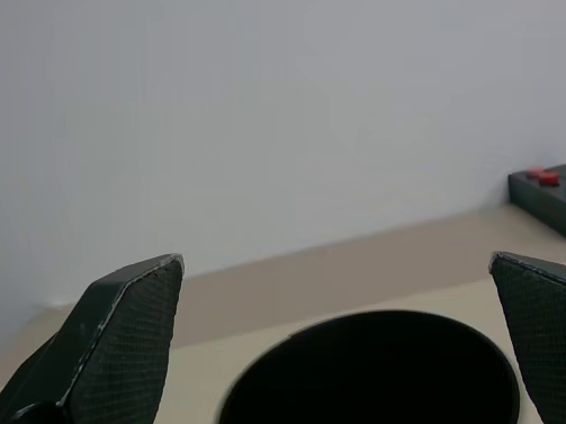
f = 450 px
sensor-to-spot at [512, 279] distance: 9 cm.
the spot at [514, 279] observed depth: 9 cm.
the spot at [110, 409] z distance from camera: 6 cm.
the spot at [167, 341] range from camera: 9 cm.
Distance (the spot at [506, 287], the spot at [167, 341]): 7 cm.
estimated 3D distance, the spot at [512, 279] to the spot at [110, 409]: 8 cm.
